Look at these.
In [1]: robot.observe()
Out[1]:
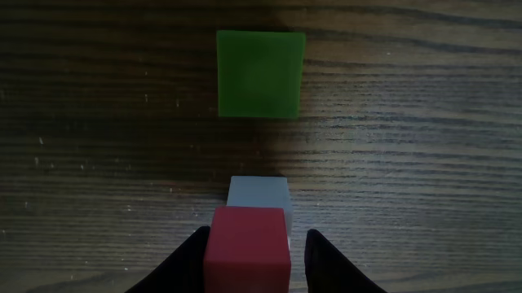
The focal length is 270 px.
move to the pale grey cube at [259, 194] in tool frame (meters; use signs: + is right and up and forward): (0.000, 0.008, 0.020)
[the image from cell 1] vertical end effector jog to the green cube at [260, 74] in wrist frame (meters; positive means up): 0.058
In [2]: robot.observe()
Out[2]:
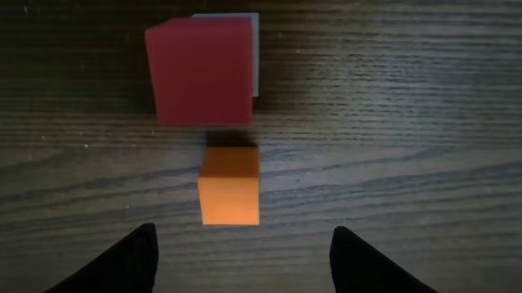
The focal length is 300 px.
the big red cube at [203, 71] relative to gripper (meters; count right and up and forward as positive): (-0.010, 0.055, 0.004)
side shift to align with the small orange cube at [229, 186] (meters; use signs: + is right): -0.007
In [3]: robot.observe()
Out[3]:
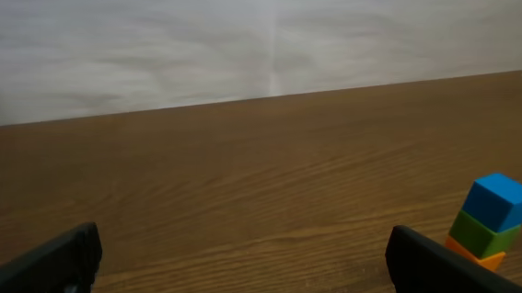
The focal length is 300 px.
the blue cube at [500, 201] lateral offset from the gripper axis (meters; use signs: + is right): 0.194
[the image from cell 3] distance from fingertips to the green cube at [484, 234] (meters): 0.250
